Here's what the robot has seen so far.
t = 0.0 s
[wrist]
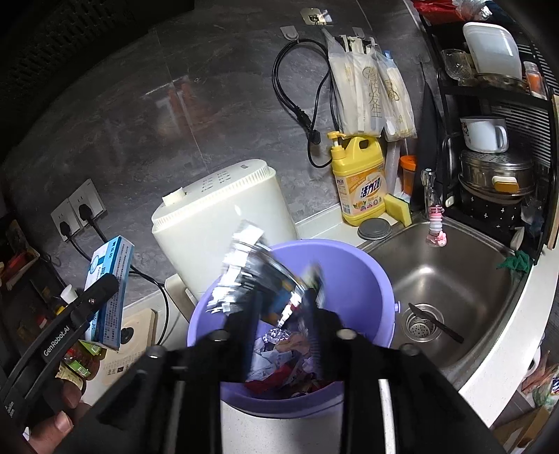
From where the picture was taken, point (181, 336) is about 16.1 inches away.
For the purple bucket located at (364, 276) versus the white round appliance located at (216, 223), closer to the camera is the purple bucket.
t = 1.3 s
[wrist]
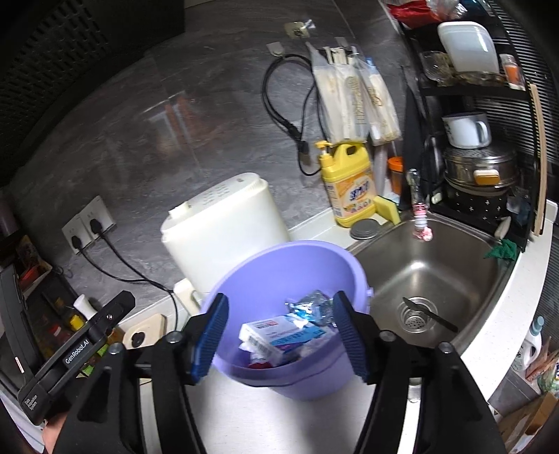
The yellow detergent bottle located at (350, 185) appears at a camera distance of 20.5 inches.
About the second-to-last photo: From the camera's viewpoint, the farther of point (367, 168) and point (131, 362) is point (367, 168).
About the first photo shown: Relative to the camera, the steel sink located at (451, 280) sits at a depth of 17.1 inches.
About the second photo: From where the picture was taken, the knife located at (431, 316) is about 16.2 inches away.
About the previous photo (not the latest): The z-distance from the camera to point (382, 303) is 5.9 inches.
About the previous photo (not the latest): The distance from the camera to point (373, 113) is 16.0 inches.
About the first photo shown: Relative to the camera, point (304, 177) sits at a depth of 20.3 inches.
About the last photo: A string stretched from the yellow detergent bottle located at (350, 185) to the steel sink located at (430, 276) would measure 13.8 inches.
